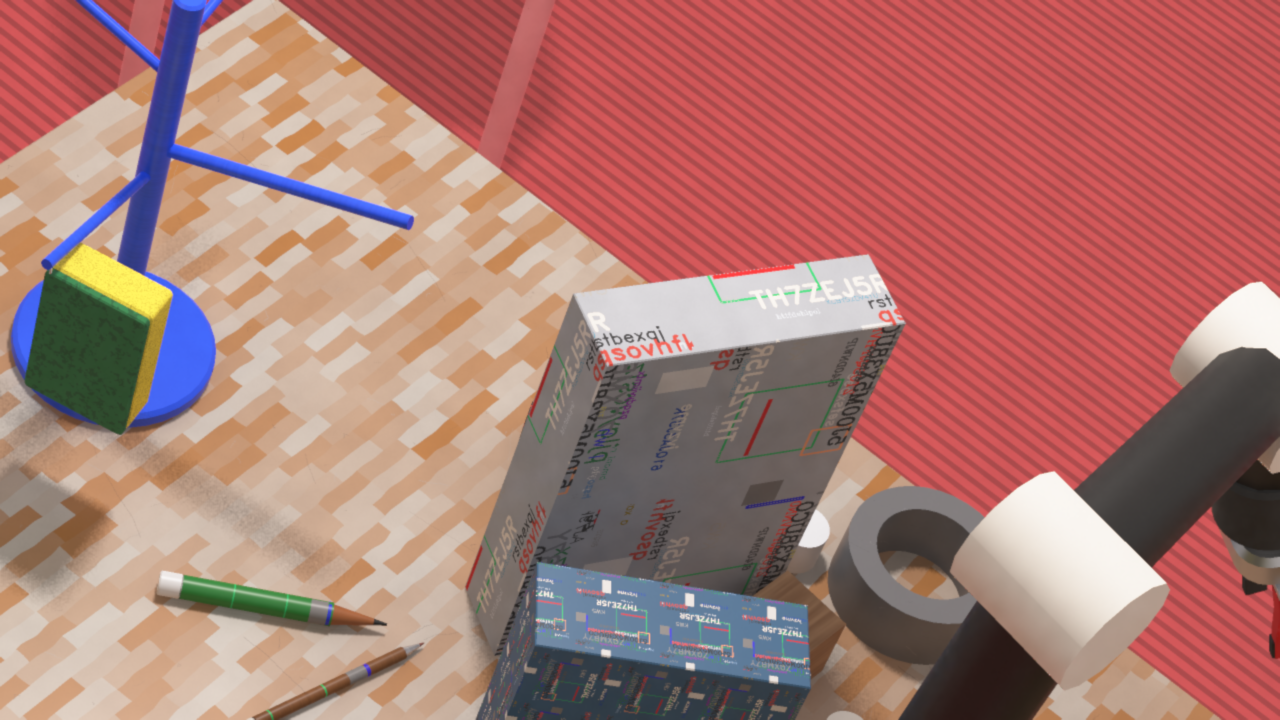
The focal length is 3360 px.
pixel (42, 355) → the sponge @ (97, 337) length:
0.05 m
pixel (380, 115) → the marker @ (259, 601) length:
0.47 m
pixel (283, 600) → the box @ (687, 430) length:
0.30 m
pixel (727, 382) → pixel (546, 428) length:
0.12 m
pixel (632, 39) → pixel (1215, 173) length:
0.70 m
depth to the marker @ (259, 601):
2.14 m
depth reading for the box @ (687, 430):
2.05 m
